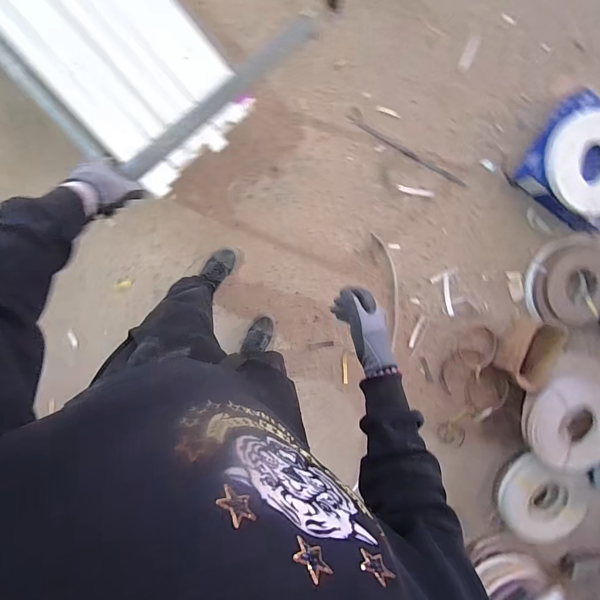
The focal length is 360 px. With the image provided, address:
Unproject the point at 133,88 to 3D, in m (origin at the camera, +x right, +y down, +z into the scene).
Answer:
(-0.511, -0.649, 1.095)

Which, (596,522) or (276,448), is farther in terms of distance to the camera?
(596,522)

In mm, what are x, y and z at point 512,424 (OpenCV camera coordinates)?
(979, 570, 1638)

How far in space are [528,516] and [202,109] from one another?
2.035m

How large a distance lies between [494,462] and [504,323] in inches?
25.86

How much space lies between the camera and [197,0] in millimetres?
1452

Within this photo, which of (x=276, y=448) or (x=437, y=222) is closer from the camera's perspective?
(x=276, y=448)

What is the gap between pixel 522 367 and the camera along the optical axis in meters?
1.577

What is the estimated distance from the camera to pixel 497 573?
164.2 centimetres

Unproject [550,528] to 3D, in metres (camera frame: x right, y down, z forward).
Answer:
(1.115, 1.013, 1.584)

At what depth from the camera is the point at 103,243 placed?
1314 mm

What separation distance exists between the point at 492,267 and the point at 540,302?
0.900 ft

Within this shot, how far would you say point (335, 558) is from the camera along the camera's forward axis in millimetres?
237

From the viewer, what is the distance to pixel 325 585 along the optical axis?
21.3 cm

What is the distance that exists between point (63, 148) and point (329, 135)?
101.7 centimetres

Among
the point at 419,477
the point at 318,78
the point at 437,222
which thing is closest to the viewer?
the point at 419,477

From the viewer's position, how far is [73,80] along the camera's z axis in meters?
1.068

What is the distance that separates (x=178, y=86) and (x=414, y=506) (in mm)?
1231

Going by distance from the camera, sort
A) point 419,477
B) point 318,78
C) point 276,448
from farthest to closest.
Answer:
point 318,78 > point 419,477 > point 276,448

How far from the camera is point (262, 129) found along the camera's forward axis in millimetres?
1421

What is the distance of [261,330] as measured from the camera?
145.3 centimetres

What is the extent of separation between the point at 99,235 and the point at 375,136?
1.147 metres

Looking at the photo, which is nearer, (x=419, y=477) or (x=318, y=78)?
(x=419, y=477)
